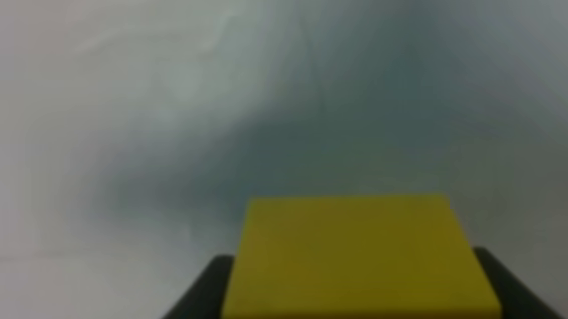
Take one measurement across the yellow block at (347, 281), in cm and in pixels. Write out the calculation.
True size ≈ 4.2 cm
Edges: (230, 281), (487, 281)
Size in the image = 487 − 230 = 257 px
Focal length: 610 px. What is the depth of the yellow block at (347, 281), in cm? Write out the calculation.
Depth = focal length × true size / size in the image = 610 × 4.2 / 257 = 10.0 cm
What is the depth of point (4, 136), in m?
0.17
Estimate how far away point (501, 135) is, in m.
0.17
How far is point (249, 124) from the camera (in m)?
0.17
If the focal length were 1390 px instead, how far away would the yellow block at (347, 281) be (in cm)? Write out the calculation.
Depth = focal length × true size / size in the image = 1390 × 4.2 / 257 = 22.7 cm
